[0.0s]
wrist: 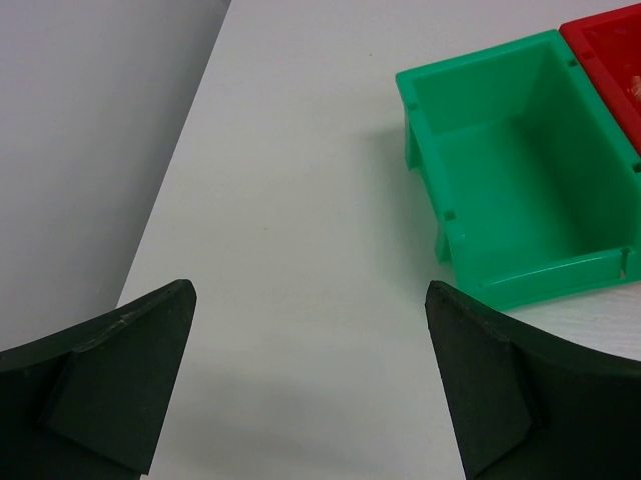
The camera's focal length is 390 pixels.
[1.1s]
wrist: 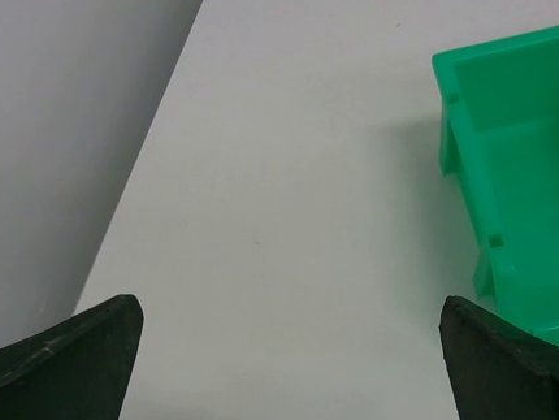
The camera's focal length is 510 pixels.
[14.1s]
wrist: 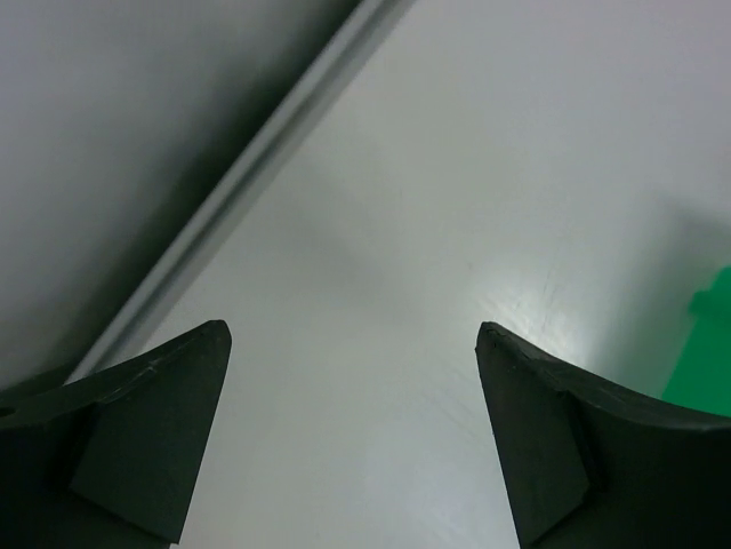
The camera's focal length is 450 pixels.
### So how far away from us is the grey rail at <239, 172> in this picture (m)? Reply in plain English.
The z-distance from the camera to the grey rail at <239, 172> is 0.297 metres.

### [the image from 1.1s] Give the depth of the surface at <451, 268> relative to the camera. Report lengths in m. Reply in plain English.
The surface at <451, 268> lies at roughly 0.313 metres from the camera.

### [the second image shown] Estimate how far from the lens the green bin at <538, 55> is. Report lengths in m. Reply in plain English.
The estimated depth of the green bin at <538, 55> from the camera is 0.291 metres.

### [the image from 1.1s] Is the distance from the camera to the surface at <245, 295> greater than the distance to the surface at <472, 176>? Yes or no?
Yes.

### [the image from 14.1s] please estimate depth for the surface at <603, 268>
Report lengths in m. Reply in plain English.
Judging by eye, the surface at <603, 268> is 0.268 metres from the camera.

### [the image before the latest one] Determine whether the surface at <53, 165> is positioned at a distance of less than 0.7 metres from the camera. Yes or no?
Yes.

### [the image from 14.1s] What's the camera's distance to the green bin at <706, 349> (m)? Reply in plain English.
From where the picture was taken, the green bin at <706, 349> is about 0.248 metres away.

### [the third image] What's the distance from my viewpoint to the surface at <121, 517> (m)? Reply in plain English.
The surface at <121, 517> lies at roughly 0.086 metres from the camera.

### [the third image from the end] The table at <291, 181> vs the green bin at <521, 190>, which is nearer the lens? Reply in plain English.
Out of the table at <291, 181> and the green bin at <521, 190>, closest to the camera is the green bin.

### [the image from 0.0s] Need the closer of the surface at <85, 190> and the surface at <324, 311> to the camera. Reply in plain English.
Of the two, the surface at <85, 190> and the surface at <324, 311>, the one nearest the camera is the surface at <324, 311>.

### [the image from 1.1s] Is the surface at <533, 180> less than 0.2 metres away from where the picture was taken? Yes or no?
No.

